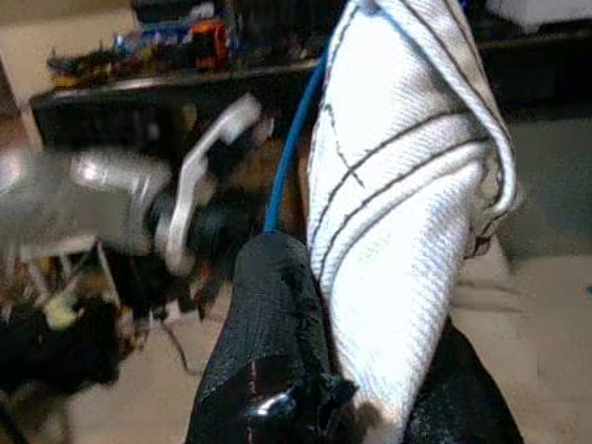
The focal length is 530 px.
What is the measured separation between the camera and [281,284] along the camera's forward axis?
7.1 cm

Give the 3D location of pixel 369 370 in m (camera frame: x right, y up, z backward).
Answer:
(0.009, -0.018, -0.063)

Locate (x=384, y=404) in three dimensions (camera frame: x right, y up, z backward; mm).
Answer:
(10, -21, -61)

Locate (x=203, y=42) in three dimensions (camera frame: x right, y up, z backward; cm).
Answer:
(-19.7, 37.8, -109.4)

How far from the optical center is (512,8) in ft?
3.674

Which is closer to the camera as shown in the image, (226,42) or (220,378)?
(220,378)

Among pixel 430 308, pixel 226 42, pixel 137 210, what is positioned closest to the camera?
pixel 430 308

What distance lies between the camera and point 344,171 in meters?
0.073

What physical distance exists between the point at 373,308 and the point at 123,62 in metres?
1.191

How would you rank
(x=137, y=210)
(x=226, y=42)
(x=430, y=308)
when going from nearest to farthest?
(x=430, y=308) → (x=137, y=210) → (x=226, y=42)

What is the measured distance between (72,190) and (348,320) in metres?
0.320

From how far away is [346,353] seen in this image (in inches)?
2.59

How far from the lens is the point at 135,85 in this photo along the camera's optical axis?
104.7 centimetres

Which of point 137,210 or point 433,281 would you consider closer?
point 433,281

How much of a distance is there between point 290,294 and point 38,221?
32.4 centimetres

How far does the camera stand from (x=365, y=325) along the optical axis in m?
0.065

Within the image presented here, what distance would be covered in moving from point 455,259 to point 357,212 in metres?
0.014

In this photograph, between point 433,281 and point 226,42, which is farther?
point 226,42

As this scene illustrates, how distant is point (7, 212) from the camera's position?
1.100 feet

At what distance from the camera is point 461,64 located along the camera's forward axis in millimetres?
72

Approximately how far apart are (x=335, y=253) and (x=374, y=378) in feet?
0.056

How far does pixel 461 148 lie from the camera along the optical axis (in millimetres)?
70
